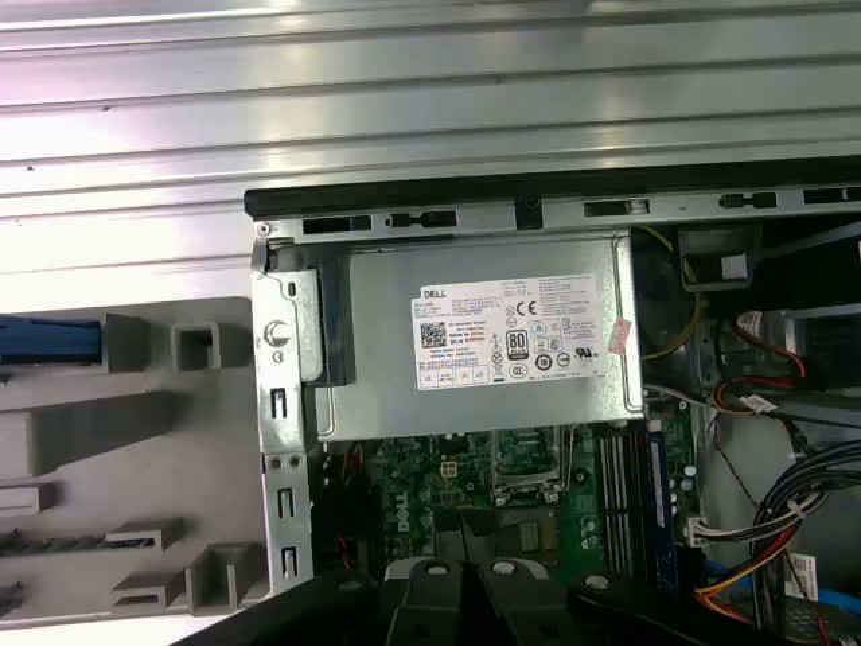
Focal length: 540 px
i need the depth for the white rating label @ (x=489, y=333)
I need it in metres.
It's about 0.220 metres away.
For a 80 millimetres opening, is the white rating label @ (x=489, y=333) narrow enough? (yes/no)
yes
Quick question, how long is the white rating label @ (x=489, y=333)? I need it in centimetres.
It comes to about 7.6 centimetres.
